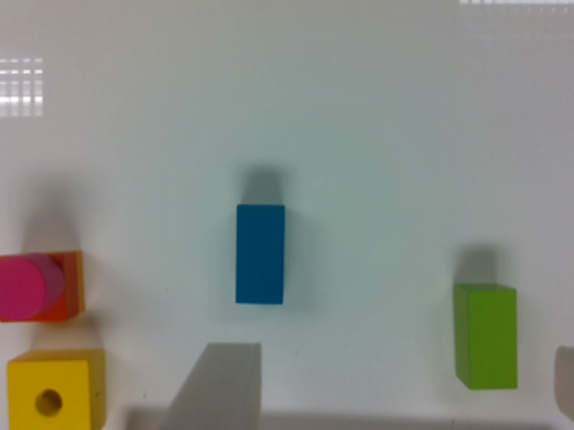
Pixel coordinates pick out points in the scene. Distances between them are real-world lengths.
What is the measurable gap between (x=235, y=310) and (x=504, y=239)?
17.8 centimetres

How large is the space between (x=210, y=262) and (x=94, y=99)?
128 mm

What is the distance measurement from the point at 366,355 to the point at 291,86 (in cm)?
17.9

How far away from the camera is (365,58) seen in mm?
352

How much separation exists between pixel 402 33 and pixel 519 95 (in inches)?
3.30

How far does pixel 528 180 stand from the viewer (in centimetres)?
35.2

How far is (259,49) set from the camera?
0.352 meters

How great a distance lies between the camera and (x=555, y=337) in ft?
1.158

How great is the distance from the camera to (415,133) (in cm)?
35.2

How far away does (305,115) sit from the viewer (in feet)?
1.157

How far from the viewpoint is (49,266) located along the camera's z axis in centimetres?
31.4

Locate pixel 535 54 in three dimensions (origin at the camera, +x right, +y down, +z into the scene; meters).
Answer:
(0.156, -0.101, 0.350)

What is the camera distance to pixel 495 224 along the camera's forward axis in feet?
1.156

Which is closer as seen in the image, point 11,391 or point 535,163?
point 11,391

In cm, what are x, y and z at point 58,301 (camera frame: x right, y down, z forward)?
(-13.6, 5.2, 32.7)

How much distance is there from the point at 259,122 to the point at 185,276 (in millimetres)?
110

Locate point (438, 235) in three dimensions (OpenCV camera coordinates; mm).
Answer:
(96, 14, 353)

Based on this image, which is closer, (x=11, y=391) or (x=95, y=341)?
(x=11, y=391)

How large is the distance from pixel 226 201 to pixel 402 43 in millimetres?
150

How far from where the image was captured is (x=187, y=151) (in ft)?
1.162
